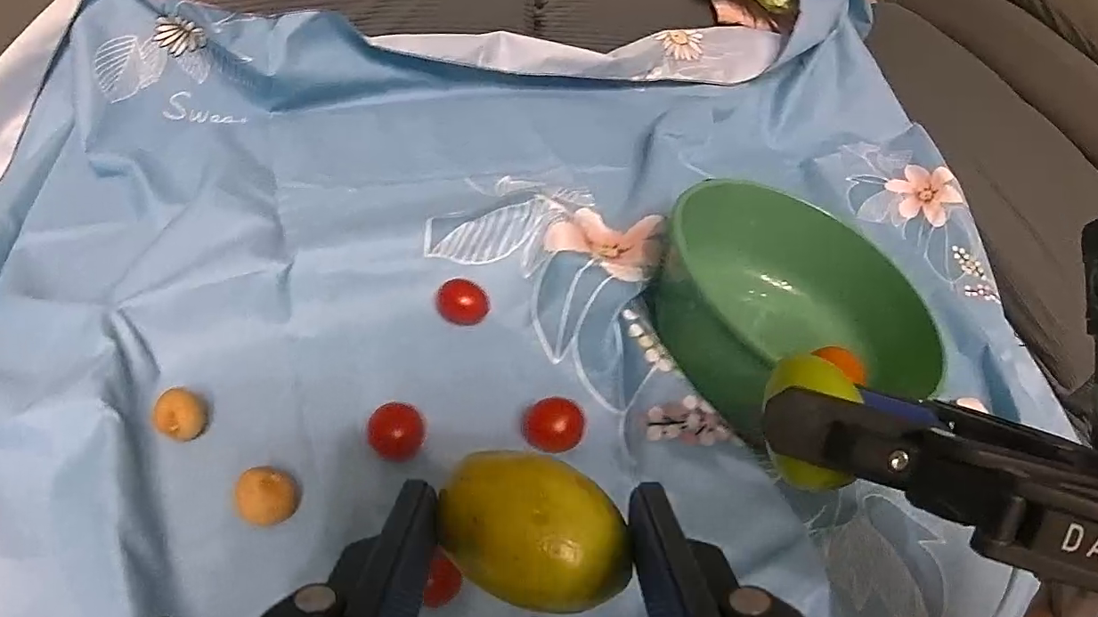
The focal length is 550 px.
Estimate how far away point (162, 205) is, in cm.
30.9
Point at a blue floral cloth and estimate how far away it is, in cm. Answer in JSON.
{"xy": [272, 240], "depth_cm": 28.9}
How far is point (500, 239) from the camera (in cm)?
34.2
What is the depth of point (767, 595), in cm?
7.6
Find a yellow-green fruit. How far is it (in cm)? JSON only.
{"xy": [536, 543], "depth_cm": 10.2}
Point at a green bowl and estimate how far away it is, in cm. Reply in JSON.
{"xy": [717, 240], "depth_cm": 37.3}
